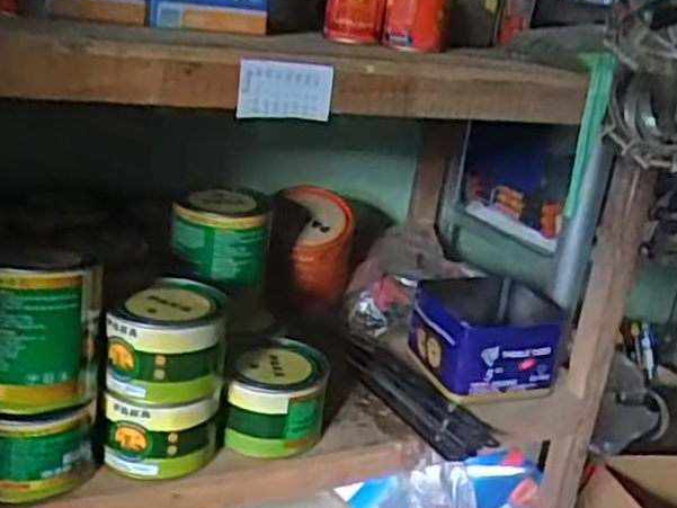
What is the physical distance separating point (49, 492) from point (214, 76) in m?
0.35

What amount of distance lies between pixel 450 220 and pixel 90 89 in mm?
772

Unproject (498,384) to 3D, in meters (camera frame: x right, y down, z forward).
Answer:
(0.171, 0.140, 0.873)

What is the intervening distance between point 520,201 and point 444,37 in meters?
0.34

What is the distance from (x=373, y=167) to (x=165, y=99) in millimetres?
607

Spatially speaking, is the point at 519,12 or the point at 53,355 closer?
the point at 53,355

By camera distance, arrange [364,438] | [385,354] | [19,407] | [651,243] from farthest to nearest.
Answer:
[651,243]
[385,354]
[364,438]
[19,407]

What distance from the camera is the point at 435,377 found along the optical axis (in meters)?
0.89

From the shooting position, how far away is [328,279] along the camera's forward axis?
97.8 centimetres

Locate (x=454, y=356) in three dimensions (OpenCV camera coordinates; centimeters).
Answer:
(12.3, 10.9, 86.6)

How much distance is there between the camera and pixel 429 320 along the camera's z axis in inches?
35.40

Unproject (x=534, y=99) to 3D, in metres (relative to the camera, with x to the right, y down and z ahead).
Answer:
(0.172, -0.135, 0.712)

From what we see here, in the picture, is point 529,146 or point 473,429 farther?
point 529,146

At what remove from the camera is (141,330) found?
644mm

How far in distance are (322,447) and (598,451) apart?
50.8cm

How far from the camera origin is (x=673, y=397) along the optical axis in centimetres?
129.9

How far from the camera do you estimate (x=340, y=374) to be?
0.88 metres

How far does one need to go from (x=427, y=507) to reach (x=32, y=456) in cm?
37.1

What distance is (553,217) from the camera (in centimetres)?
103.6

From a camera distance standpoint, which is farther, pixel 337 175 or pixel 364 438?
pixel 337 175

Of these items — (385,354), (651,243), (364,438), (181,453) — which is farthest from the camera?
(651,243)

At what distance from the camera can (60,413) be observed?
62.2 cm

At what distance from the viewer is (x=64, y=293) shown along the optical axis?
605 mm
